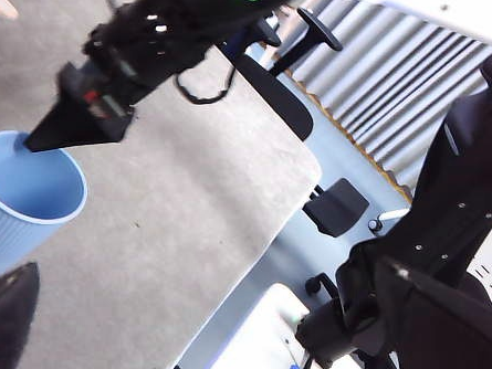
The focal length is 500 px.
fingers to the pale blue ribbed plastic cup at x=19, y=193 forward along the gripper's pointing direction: 268 mm.
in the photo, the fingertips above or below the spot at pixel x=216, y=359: Above.
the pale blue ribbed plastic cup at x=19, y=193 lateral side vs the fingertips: Left.
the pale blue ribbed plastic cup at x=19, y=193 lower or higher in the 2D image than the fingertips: Higher.
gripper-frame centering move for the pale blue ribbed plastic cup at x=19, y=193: Left by 156 mm, down by 88 mm.
